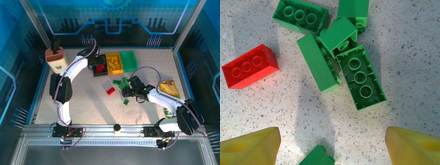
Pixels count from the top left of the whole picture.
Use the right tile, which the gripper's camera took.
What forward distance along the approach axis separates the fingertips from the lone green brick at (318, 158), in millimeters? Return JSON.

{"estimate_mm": 26}

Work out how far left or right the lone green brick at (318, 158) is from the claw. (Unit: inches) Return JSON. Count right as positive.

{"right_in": -0.6}

